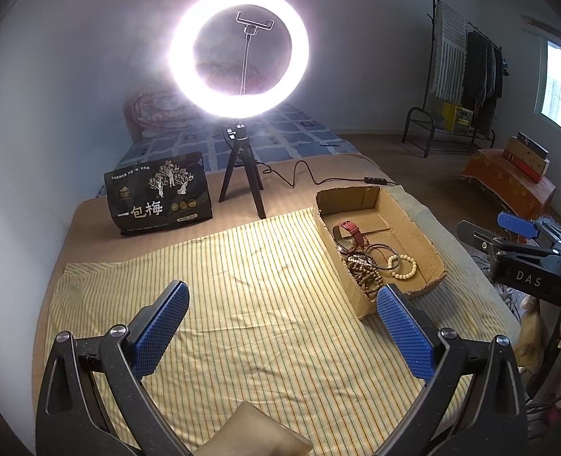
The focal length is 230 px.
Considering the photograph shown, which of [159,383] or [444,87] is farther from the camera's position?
[444,87]

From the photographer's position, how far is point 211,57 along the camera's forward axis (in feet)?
0.976

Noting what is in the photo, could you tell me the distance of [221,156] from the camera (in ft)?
2.539

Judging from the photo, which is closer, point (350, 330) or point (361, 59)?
point (350, 330)

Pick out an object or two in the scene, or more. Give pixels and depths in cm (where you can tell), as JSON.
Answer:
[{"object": "cream bead bracelet", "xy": [401, 266]}, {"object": "shallow cardboard box", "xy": [416, 230], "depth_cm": 37.9}, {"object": "red watch", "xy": [354, 230], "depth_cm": 37.6}, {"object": "tripod", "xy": [242, 147], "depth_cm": 44.3}, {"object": "yellow striped cloth", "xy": [261, 281], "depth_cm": 37.3}, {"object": "black printed bag", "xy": [158, 192], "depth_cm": 42.8}]

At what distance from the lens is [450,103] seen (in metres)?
1.458

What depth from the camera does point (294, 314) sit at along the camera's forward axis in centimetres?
32.8

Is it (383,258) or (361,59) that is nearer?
(383,258)

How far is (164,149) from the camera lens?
33.92 inches

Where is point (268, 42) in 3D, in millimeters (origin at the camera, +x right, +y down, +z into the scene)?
(-21, -331, 305)

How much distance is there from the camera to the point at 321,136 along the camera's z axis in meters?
0.937

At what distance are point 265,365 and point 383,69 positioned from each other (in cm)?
223.0

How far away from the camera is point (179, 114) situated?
99.7 cm

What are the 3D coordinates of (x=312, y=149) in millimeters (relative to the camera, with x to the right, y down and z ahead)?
(118, -289, 801)

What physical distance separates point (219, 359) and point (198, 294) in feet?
0.393

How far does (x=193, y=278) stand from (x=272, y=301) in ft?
0.476

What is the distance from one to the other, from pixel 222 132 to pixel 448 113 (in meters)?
2.067

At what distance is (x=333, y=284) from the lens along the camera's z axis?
1.199 ft
